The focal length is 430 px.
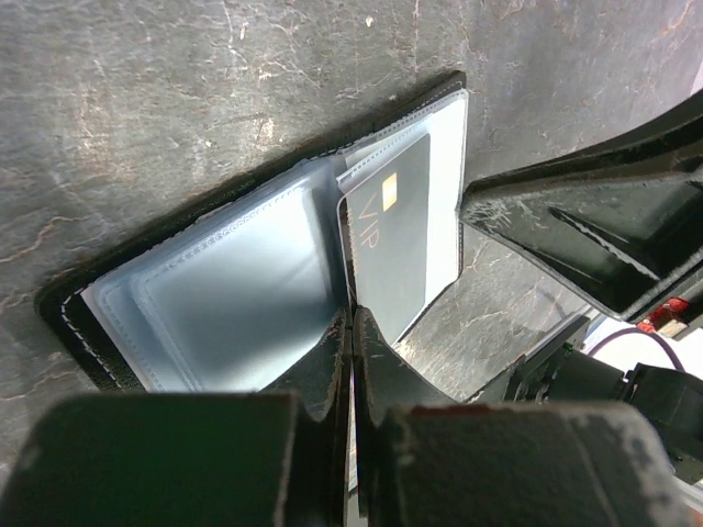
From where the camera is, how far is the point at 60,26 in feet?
0.257

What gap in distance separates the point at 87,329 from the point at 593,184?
16.8 cm

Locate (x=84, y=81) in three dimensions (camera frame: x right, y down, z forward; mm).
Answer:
(-54, -36, 84)

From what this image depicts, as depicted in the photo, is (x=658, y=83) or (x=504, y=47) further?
(x=658, y=83)

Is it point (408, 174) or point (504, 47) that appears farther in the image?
point (504, 47)

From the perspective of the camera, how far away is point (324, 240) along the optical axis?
0.136 m

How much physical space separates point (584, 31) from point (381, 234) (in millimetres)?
196

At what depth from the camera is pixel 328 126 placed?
0.132m

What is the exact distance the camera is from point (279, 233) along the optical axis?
0.399 ft

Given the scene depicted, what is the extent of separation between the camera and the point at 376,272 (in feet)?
0.508

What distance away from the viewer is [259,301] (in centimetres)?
12.4

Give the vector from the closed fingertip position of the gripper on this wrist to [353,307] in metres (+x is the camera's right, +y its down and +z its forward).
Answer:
(0.000, -0.005, 0.001)

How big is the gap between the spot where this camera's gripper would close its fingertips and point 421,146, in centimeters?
6.6

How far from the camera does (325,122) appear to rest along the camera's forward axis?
5.14 inches

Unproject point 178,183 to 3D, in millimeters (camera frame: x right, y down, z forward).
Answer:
(-44, -20, 104)

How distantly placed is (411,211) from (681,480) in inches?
14.22

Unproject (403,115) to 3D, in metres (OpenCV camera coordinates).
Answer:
(0.016, -0.053, 0.151)

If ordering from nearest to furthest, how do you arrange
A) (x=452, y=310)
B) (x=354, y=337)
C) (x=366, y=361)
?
(x=366, y=361) → (x=354, y=337) → (x=452, y=310)

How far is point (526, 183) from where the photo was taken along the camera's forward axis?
17.7cm

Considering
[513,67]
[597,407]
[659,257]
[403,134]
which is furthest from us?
[513,67]

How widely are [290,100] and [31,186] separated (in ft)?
0.213

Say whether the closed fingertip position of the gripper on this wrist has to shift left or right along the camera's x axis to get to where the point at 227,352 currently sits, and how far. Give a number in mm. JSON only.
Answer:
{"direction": "left", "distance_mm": 35}

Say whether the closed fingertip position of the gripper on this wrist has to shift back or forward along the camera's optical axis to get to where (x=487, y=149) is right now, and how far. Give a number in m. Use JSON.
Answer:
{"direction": "forward", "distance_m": 0.059}

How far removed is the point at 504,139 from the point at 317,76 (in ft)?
0.419

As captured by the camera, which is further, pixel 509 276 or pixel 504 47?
pixel 509 276

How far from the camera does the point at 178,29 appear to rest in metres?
0.092

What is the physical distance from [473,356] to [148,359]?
0.760 feet
